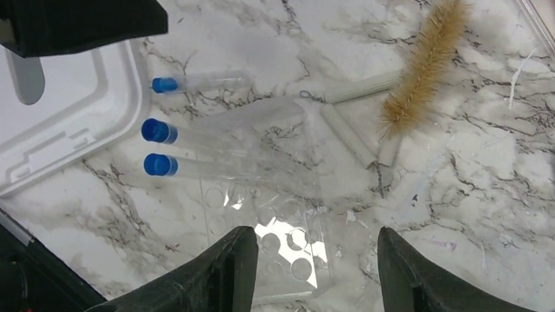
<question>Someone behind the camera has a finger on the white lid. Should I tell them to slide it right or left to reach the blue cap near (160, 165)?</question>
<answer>right</answer>
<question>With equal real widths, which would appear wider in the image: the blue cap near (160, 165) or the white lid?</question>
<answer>the blue cap</answer>
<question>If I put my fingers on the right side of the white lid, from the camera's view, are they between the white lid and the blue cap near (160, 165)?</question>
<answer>yes</answer>
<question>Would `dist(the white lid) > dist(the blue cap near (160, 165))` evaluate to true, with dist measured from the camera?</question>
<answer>yes</answer>
